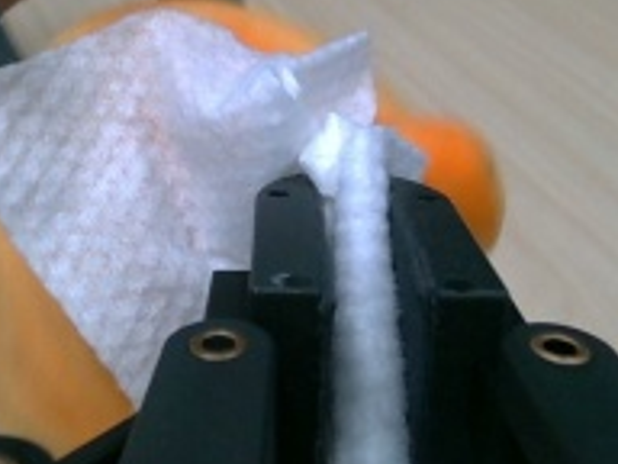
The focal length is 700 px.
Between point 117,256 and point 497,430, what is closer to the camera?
point 497,430

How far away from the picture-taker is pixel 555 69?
1.220ft

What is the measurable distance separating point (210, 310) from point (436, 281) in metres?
0.025

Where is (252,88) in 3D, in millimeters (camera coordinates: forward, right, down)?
(116, -10, -24)

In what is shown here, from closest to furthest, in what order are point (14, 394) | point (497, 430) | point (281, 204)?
point (497, 430) → point (281, 204) → point (14, 394)

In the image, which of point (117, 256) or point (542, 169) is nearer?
point (117, 256)

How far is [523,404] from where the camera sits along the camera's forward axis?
0.064 meters

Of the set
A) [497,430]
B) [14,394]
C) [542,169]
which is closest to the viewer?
[497,430]

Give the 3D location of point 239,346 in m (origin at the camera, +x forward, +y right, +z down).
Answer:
(0.068, -0.007, 0.011)

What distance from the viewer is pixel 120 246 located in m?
0.105

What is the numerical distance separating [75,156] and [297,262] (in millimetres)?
50

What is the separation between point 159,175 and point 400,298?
0.044m

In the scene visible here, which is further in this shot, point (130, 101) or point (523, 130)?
point (523, 130)

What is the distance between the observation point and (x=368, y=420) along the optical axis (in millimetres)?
81

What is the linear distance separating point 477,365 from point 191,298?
4.5 cm

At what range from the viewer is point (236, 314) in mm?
79

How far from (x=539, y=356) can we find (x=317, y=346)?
0.022 meters

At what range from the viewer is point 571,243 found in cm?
28.0

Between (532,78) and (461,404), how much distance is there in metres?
0.318

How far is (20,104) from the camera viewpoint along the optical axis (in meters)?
0.112

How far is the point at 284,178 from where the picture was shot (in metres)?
0.108

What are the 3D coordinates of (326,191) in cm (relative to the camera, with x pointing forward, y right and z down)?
(10.8, 0.3, -0.6)

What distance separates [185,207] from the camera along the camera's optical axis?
4.28 inches
